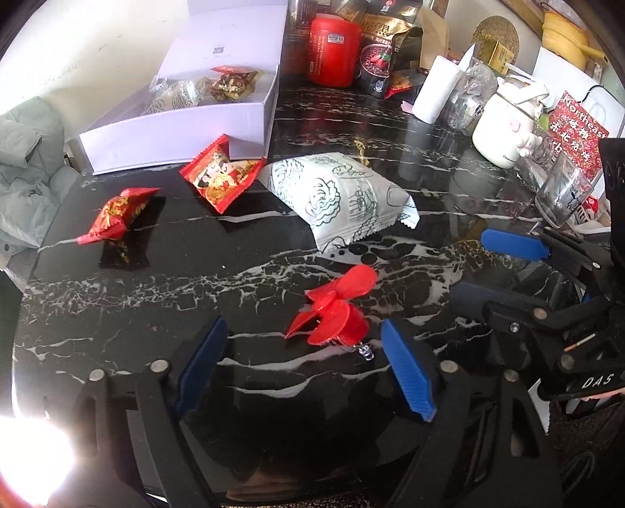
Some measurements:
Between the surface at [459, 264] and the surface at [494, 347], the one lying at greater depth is the surface at [459, 264].
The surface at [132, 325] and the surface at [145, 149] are 17.7 centimeters apart.
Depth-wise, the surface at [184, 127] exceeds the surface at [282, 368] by 6.6 centimeters.
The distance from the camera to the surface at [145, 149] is 19.1 centimeters.
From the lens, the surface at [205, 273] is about 14.4 centimeters away.
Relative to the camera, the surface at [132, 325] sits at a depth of 11.6 centimeters.
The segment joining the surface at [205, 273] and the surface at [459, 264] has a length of 19.1 centimeters.
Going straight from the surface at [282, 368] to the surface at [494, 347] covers 15.2 centimeters.
